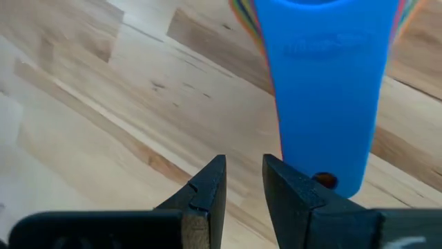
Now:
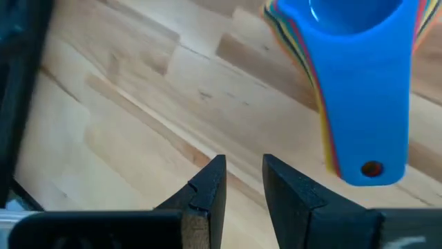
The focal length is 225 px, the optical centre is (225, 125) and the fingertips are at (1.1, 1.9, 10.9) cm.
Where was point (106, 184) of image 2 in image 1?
[49, 191]
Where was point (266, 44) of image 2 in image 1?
[226, 22]
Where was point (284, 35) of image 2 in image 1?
[242, 5]
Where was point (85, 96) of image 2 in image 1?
[15, 88]
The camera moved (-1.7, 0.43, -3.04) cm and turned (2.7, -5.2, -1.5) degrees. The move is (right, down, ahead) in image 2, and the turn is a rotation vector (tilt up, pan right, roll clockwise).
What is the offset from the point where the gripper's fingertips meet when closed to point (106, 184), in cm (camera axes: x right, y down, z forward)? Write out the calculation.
Same point in image 1: (49, 191)
Lens distortion: small
With the camera's turn undone = (49, 191) rotated by (-2.7, 5.2, 1.5) degrees = (76, 194)
Disparity in x = 76 - 106 = -30 px
Pixels from centre = 76 - 225 = -149 px
Depth = (focal length * move right - pixels from centre * move ahead) / disparity = (225 * (-1.7) - (-149) * (-3.04)) / (-30) = (-382.5 - 452.96) / (-30) = -835.46 / (-30) = 27.8 cm
Right of the camera: about -14.9 cm
Down from the camera: about 7.4 cm
From the fingertips = (right, down, depth) - fingertips = (-14.9, 7.4, 27.8) - (1.1, 1.9, 10.9) = (-16.0, 5.5, 16.9) cm
Would closing now pinch that exact spot? no
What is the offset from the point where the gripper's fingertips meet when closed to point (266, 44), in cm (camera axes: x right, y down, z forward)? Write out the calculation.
Same point in image 1: (226, 22)
Lens distortion: small
With the camera's turn undone = (226, 22) rotated by (-2.7, 5.2, 1.5) degrees = (249, 34)
Disparity in x = 249 - 266 = -17 px
Pixels from centre = 249 - 225 = 24 px
Depth = (focal length * move right - pixels from centre * move ahead) / disparity = (225 * (-1.7) - 24 * (-3.04)) / (-17) = (-382.5 - (-72.96)) / (-17) = -309.54 / (-17) = 18.2 cm
Right of the camera = (x - centre x) * depth / focal length = (266 - 225) * 18.2 / 225 = 3.3 cm
Down from the camera = (y - centre y) * depth / focal length = (44 - 125) * 18.2 / 225 = -6.6 cm
From the fingertips = (right, down, depth) - fingertips = (3.3, -6.6, 18.2) - (1.1, 1.9, 10.9) = (2.2, -8.5, 7.3) cm
Would closing now pinch that exact spot? no
